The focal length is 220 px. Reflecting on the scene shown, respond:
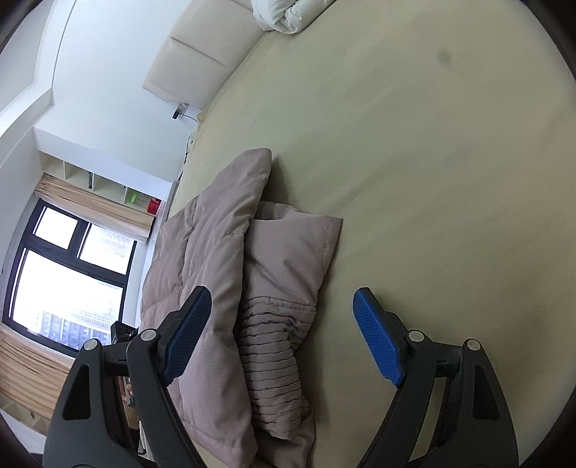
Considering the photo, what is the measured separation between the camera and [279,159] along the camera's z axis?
0.267 m

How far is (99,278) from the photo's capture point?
1956 mm

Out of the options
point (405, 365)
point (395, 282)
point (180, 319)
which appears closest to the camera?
point (405, 365)

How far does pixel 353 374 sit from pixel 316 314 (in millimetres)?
53

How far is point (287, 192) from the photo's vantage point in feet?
0.749

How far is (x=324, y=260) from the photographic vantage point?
5.97 inches

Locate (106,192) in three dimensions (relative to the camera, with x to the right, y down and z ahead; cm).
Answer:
(-234.8, -53.8, 219.3)

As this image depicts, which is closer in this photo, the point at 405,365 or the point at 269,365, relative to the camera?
the point at 405,365

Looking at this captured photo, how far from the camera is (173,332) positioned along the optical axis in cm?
7.2

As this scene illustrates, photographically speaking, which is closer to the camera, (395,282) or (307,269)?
(395,282)

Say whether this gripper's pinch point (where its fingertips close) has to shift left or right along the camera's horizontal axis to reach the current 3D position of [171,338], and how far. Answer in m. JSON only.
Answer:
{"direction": "left", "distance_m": 0.044}

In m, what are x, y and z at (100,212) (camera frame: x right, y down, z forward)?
(-2.288, -0.260, 2.050)

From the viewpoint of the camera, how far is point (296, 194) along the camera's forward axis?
0.216m

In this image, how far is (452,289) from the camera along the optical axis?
0.084 meters

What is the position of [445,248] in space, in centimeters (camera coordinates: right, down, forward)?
(8.5, 0.8, 9.3)

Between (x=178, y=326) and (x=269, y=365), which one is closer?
(x=178, y=326)

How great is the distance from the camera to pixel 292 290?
14.7cm

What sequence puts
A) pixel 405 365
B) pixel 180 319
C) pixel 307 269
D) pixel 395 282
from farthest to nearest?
pixel 307 269
pixel 395 282
pixel 180 319
pixel 405 365

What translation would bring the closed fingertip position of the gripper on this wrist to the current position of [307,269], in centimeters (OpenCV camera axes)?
(1.5, -1.2, 2.1)

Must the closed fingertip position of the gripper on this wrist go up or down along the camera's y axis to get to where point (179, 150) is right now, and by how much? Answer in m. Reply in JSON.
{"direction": "up", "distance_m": 0.877}

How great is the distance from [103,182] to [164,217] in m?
1.474

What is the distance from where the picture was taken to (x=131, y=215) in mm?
2301

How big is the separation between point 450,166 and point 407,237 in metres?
0.052

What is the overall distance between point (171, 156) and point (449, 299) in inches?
93.95

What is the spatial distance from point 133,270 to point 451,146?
2920mm

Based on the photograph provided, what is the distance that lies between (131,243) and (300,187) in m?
2.987

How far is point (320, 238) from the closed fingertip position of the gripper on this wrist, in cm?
4.8
